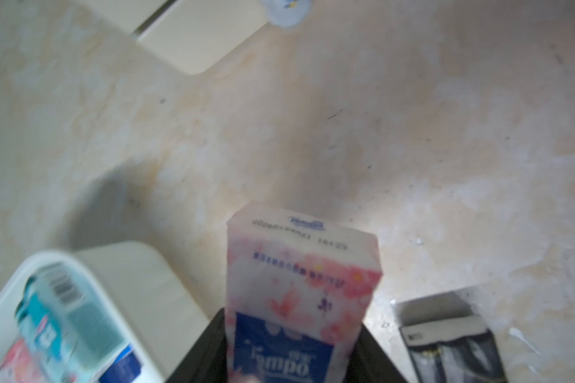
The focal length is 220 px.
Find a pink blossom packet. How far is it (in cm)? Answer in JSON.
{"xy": [305, 274], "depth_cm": 5.8}
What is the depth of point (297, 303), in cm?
6.1
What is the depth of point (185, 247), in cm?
19.2
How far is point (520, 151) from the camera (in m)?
0.130
